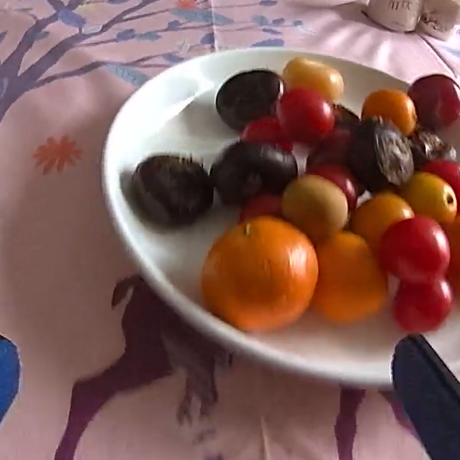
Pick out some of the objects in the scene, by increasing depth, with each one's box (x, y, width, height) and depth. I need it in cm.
- orange fruit: [201, 217, 118, 115], 16.6 cm
- red cherry tomato: [379, 216, 71, 67], 17.3 cm
- red cherry tomato: [392, 279, 61, 55], 18.3 cm
- orange fruit: [311, 231, 78, 93], 18.4 cm
- orange fruit: [350, 191, 63, 64], 20.4 cm
- red cherry tomato: [307, 164, 51, 48], 21.8 cm
- red cherry tomato: [277, 88, 58, 56], 25.5 cm
- red cherry tomato: [241, 116, 52, 36], 26.4 cm
- orange fruit: [361, 89, 57, 46], 26.6 cm

